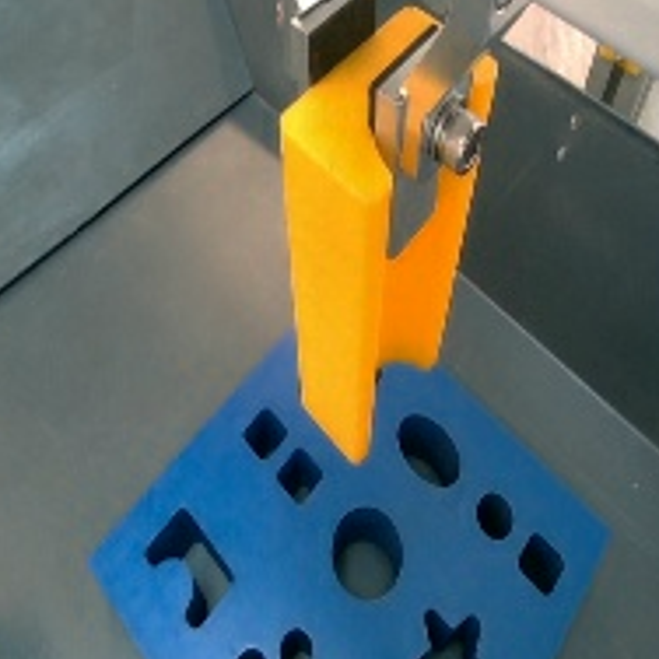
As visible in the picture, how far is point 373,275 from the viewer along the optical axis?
13.2 cm

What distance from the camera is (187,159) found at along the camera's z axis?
55.1cm

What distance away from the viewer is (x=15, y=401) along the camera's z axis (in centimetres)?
43.5

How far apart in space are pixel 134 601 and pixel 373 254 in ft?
0.88

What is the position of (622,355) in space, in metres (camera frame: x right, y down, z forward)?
(0.222, 0.015, 0.410)

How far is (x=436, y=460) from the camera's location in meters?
0.40

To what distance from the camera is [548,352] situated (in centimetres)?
45.6

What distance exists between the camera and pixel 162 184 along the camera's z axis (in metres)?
0.54

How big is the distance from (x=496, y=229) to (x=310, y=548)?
0.25 meters

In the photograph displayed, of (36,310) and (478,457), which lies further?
(36,310)

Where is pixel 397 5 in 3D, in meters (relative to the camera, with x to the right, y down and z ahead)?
(0.053, -0.190, 0.418)

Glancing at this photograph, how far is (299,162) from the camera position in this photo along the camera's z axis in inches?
4.96

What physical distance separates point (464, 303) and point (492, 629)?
21.9 centimetres

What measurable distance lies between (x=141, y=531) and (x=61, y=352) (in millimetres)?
174

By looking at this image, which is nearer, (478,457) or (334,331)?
(334,331)

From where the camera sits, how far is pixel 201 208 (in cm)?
52.2

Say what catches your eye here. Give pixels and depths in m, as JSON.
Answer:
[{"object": "board", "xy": [148, 562], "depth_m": 0.341}, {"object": "block", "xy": [355, 247], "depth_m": 0.125}]

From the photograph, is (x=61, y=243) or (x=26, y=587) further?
(x=61, y=243)
